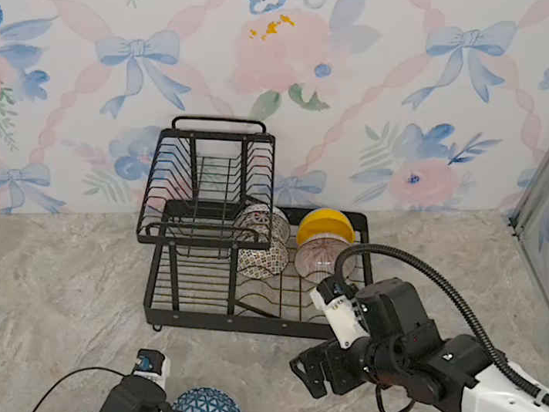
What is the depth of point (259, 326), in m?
0.995
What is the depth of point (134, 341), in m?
1.039
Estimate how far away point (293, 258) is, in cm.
107.9
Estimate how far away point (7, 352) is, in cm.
102.1
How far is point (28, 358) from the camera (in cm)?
101.6
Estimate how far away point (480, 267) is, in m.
1.156
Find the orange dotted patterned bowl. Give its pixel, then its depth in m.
(271, 261), 1.122 m
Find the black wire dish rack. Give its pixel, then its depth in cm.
(223, 258), 90.3 cm
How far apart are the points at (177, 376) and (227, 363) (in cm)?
8.9
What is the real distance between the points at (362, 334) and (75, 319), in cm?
54.7
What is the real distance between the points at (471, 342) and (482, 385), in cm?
6.1
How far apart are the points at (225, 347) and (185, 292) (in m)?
0.145
